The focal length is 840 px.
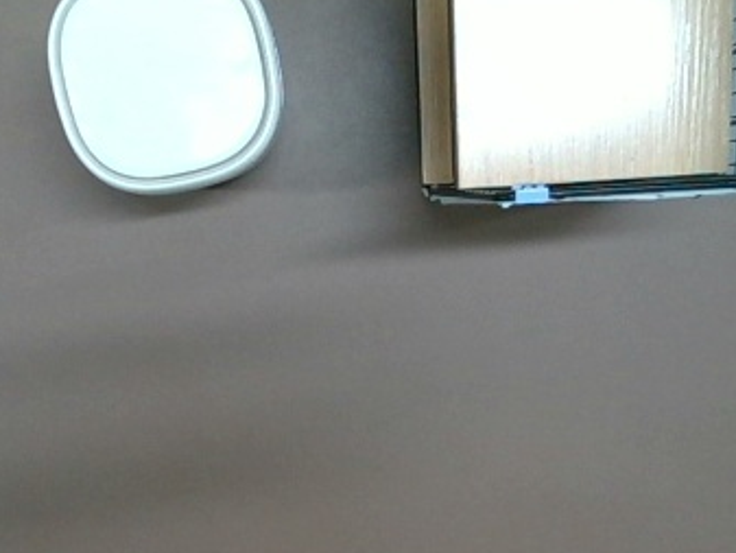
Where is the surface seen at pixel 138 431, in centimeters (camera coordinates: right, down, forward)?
(-18.5, 12.5, 65.9)

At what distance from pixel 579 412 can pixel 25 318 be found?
44.7 centimetres

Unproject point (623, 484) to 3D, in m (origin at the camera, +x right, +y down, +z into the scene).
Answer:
(0.209, 0.171, 0.691)

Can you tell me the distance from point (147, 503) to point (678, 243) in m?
0.47

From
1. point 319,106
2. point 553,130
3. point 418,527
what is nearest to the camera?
point 553,130

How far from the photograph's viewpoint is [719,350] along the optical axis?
68.4 centimetres

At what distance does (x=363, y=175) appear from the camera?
650mm

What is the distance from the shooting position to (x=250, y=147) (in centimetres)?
50.8

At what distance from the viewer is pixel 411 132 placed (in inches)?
25.55

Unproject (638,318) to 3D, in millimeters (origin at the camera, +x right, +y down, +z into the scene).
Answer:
(211, 34, 676)

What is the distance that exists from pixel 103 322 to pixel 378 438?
237 mm

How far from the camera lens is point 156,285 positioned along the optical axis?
0.65 meters

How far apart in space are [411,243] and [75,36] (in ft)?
0.94

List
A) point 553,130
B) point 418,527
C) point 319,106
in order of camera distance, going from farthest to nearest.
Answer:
point 418,527 > point 319,106 > point 553,130

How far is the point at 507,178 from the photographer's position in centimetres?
49.3

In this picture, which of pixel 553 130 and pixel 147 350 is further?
pixel 147 350

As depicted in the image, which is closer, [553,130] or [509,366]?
[553,130]

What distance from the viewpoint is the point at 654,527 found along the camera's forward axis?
69.7 centimetres

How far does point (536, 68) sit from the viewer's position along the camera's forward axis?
1.598 ft

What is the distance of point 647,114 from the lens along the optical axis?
19.43 inches

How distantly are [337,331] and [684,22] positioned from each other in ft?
1.04

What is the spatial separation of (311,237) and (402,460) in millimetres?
194
